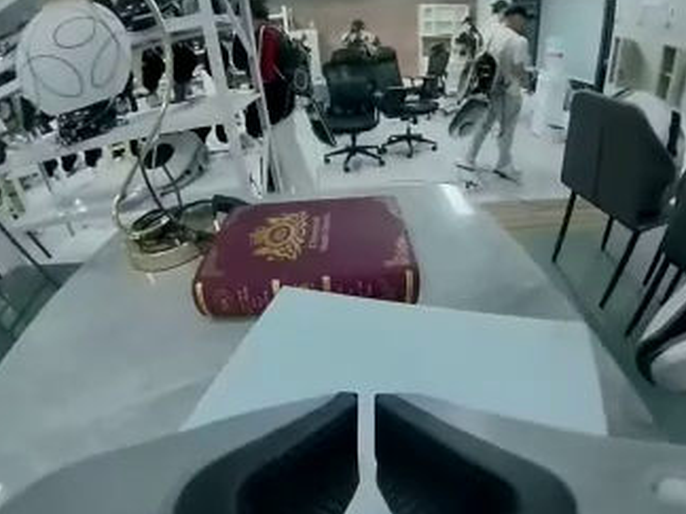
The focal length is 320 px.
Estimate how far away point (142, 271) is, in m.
0.397
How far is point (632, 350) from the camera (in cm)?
96.1
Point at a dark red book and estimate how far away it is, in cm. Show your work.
Location: (305, 257)
Edges: (199, 265), (412, 246)
Apparent span = √((412 - 199)² + (265 - 246)²) = 214 px
True span ≈ 22.3 cm
Distance = focal length · true span / apparent span = 320 · 22.3 / 214 = 33.3 cm
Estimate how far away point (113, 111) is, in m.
1.397
